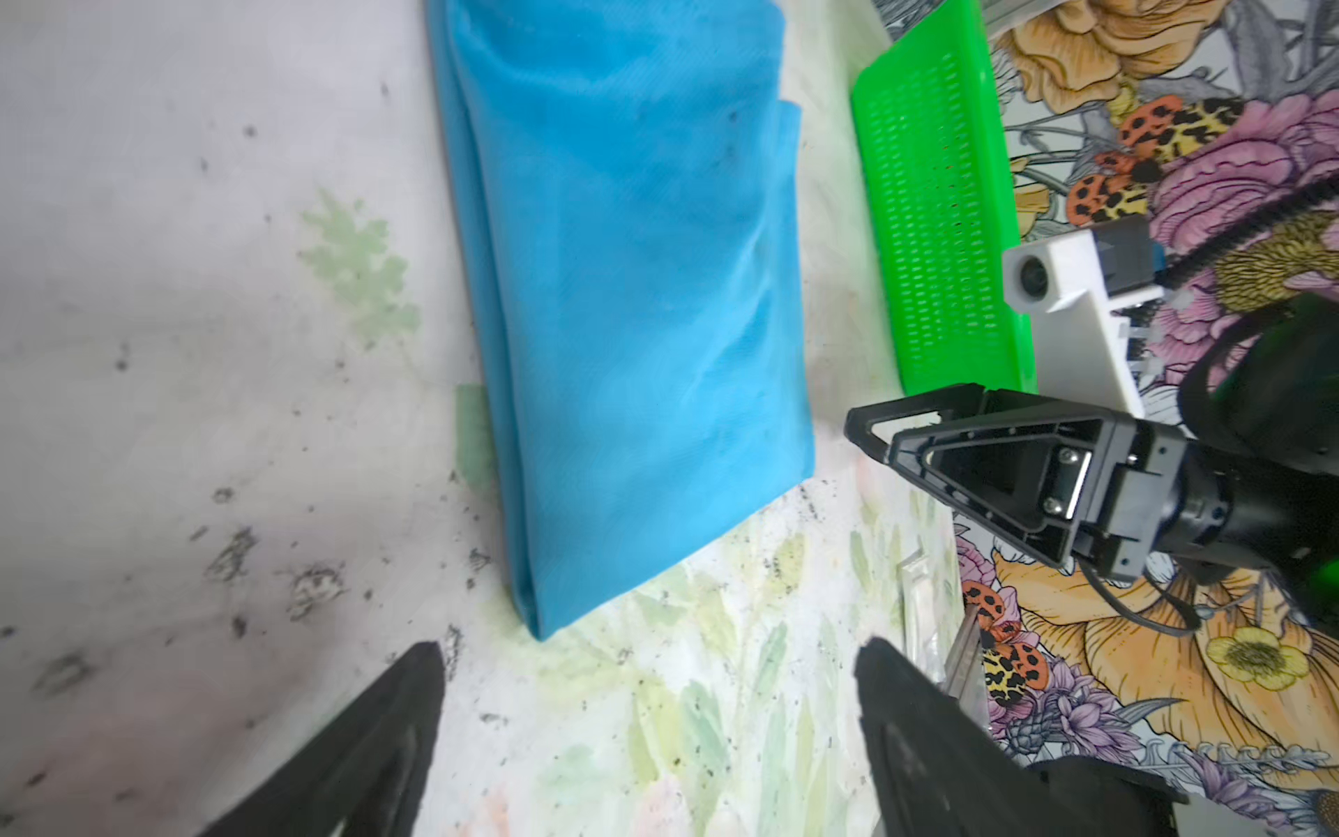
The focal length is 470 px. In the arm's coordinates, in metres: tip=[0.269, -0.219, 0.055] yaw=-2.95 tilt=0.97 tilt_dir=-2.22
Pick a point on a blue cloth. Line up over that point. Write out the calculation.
Blue cloth: at (625, 132)
Where the gripper would land: (528, 621)
Error right in the image ≈ 0.017 m
Error up in the image ≈ 0.131 m
Image right, in the arm's axes = (cos(yaw), sin(yaw)) = (cos(-2.95), sin(-2.95)) = (-0.982, -0.190)
Image up, in the arm's axes = (-sin(yaw), cos(yaw)) = (0.190, -0.982)
Move = error right * image right + error up * image up = 0.017 * (-0.982, -0.190) + 0.131 * (0.190, -0.982) = (0.008, -0.132) m
New position = tip + move = (0.269, -0.219) + (0.008, -0.132) = (0.277, -0.351) m
Distance to move = sqrt(0.008^2 + (-0.132)^2) = 0.132 m
Lined up to begin with (within 0.02 m)? 0.132 >= 0.02, so no
